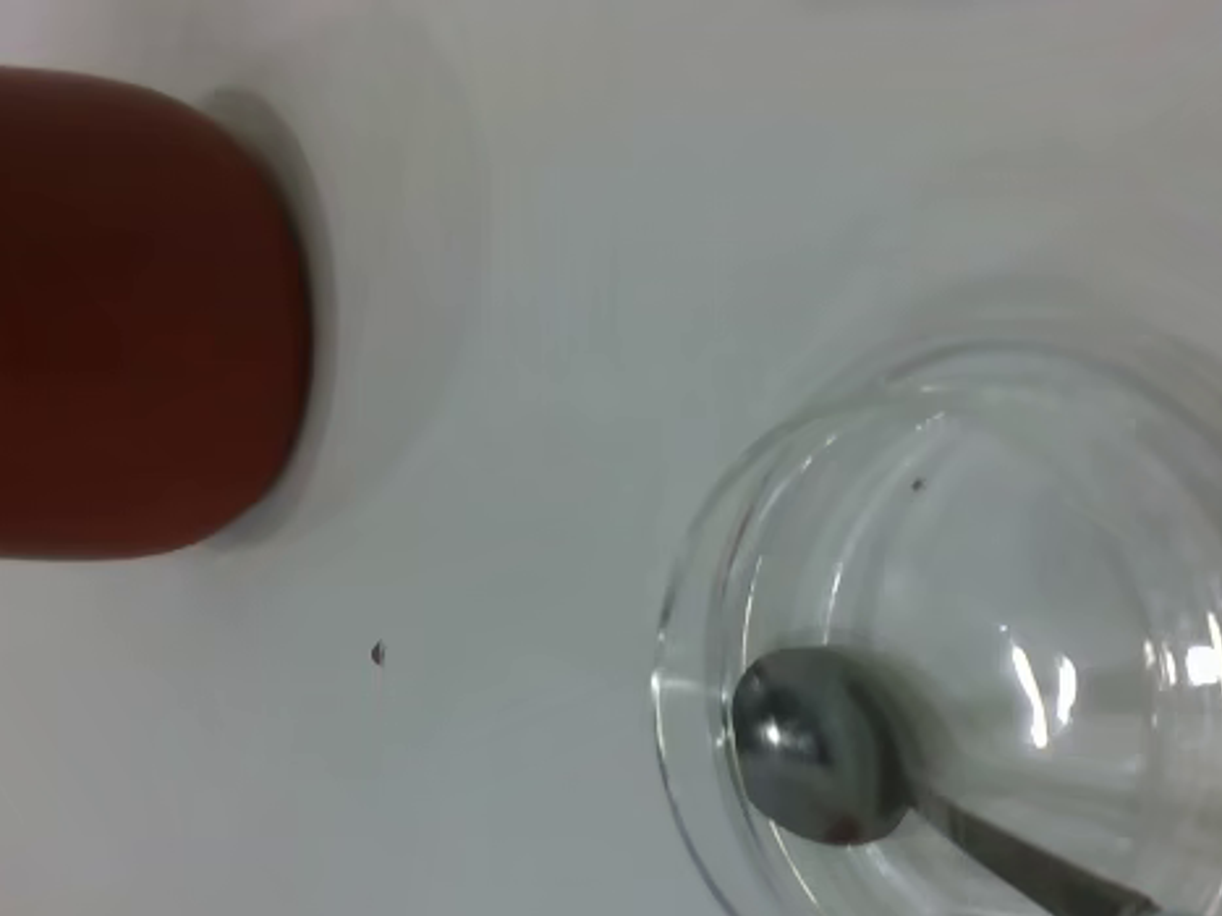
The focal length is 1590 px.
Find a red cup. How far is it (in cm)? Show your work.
Location: (45, 315)
Edge pixels: (54, 74), (54, 558)
Apparent size = 558 - 74 = 484 px
Real size ≈ 8.8 cm
Depth = focal length * real size / apparent size = 1590 * 8.8 / 484 = 28.9 cm
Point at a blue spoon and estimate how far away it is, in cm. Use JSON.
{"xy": [815, 747], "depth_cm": 21.5}
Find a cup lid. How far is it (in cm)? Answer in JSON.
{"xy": [1105, 524], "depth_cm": 19.0}
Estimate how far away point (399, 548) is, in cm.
29.6
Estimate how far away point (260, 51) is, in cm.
31.8
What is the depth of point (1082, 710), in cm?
19.4
